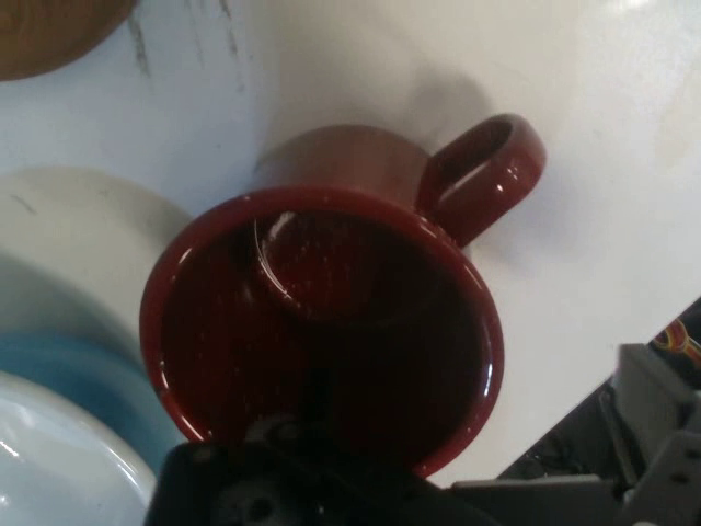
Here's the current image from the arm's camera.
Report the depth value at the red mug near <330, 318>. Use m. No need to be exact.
Depth: 0.26 m.
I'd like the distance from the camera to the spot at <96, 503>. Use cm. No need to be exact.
Depth: 33 cm.
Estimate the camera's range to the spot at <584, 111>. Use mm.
234 mm, roughly.
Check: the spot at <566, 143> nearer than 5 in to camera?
No
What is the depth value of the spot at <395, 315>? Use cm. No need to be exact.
I'd estimate 26 cm.
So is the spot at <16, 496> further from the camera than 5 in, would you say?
Yes
